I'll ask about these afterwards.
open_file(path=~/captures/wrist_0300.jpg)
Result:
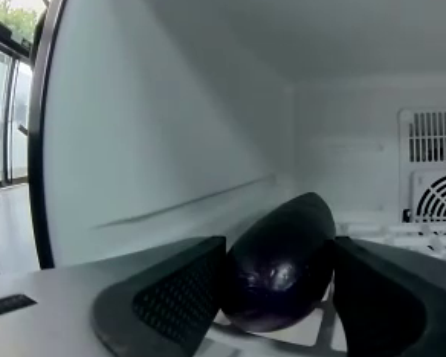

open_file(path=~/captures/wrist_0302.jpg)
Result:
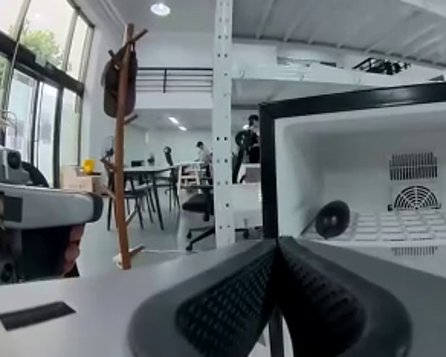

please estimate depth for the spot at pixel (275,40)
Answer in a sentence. The depth is 1149 millimetres.
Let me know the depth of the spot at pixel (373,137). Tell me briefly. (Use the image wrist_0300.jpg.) Roughly 182 millimetres.
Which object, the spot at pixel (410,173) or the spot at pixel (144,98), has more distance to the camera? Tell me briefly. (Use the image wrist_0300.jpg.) the spot at pixel (410,173)
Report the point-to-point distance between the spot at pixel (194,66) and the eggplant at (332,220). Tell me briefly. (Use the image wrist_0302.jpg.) ~6675 millimetres
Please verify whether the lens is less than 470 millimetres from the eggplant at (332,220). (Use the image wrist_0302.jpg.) Yes.
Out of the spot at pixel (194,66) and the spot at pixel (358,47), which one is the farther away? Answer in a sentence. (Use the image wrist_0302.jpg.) The spot at pixel (194,66) is the more distant one.
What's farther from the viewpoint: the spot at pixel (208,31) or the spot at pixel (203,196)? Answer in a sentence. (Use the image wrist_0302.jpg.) The spot at pixel (208,31) is more distant.
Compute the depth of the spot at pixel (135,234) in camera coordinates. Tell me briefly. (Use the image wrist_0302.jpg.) Approximately 2850 millimetres.
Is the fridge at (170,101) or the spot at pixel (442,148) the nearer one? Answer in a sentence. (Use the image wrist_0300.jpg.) The fridge at (170,101) is in front.
